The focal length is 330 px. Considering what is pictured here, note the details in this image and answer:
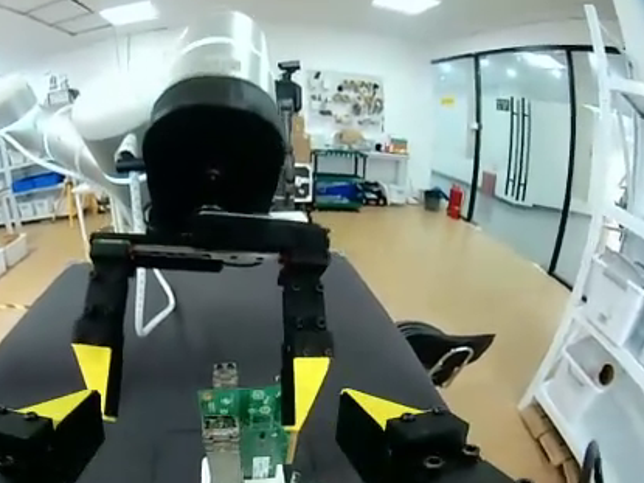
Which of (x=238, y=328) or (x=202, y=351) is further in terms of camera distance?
(x=238, y=328)

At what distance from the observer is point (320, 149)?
3904mm

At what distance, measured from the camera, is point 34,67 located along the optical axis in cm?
271.5

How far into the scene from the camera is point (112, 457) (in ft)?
0.748

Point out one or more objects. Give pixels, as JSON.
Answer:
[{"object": "cards", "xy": [245, 454]}]

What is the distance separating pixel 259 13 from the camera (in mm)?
3346

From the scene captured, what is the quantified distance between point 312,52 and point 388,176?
194.9 cm

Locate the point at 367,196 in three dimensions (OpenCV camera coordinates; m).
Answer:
(0.592, -0.577, 4.187)

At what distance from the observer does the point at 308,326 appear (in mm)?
163

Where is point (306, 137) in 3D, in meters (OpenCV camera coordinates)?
(-0.123, -1.114, 3.413)

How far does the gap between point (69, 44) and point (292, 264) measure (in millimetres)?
4914

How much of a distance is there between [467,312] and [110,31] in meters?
4.906

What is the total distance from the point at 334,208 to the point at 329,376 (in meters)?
3.553

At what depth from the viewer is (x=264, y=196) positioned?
0.558ft

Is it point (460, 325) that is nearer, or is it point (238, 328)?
point (238, 328)

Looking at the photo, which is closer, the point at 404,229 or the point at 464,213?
the point at 404,229

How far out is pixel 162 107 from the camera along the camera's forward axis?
0.124 m

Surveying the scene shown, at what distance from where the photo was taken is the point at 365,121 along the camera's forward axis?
4.227 m
